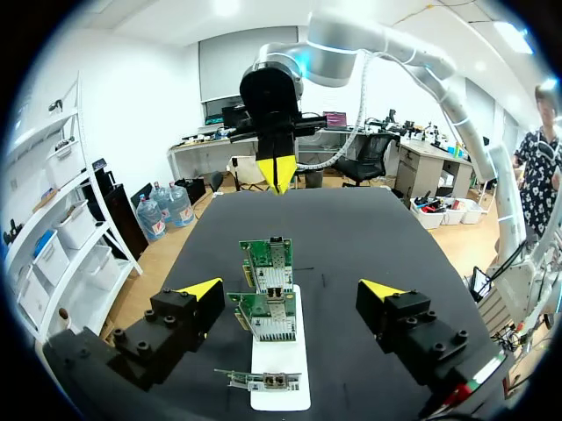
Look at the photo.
Would you say pixel [141, 260] lies more than 80 centimeters from where the camera is?
[A] No
[B] Yes
-> [B] Yes
Need depth of pixel [334, 82] from the camera.
[A] 15 centimeters
[B] 28 centimeters
-> [B] 28 centimeters
Tell me the distance from the camera to pixel [278, 251].
[A] 12 centimeters
[B] 22 centimeters
[C] 40 centimeters
-> [B] 22 centimeters
How much farther into the scene does pixel [346, 350] lie than pixel [364, 288]?
[A] 7 centimeters
[B] 12 centimeters
-> [B] 12 centimeters
What's the distance to pixel [246, 66] from the camera position?
[A] 222 centimeters
[B] 331 centimeters
[C] 148 centimeters
[D] 99 centimeters
-> [A] 222 centimeters
Camera-to-pixel [145, 118] range?
[A] 607 centimeters
[B] 308 centimeters
[C] 156 centimeters
-> [C] 156 centimeters
what's the real distance pixel [334, 82] to pixel [145, 118]
[A] 561 centimeters
[B] 374 centimeters
[C] 166 centimeters
[D] 249 centimeters
-> [D] 249 centimeters
Length of the straight line joining pixel [246, 66] and pixel [346, 350]?
[A] 558 centimeters
[B] 338 centimeters
-> [B] 338 centimeters
